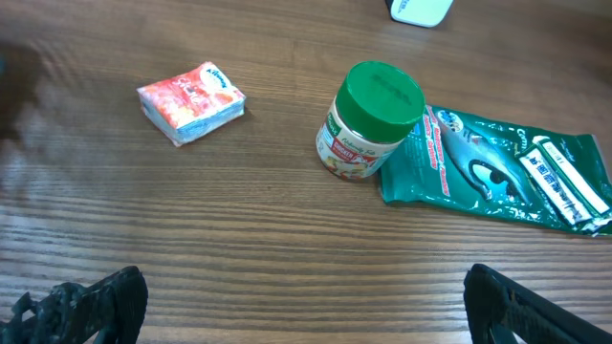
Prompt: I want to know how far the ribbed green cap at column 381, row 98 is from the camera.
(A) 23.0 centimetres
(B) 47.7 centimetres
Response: (A)

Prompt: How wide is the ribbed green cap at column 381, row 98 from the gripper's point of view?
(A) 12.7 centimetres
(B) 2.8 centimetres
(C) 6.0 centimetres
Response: (C)

